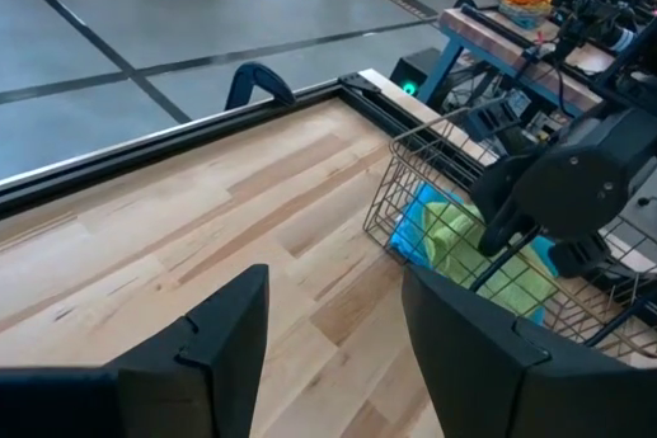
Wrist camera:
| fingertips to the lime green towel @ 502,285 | 19.6cm to the right; 16.1cm down; 28.1cm forward |
